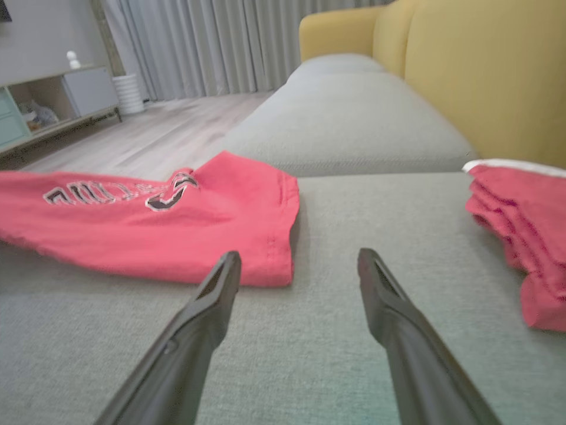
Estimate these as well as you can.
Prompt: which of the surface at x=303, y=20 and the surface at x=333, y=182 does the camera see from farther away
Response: The surface at x=303, y=20

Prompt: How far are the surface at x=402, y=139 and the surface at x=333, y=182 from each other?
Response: ~25.7 centimeters

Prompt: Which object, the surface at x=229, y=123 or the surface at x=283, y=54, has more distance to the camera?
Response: The surface at x=283, y=54

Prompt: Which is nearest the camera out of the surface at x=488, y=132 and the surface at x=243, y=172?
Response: The surface at x=243, y=172

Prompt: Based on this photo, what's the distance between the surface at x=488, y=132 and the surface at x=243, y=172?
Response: ~51.8 centimeters

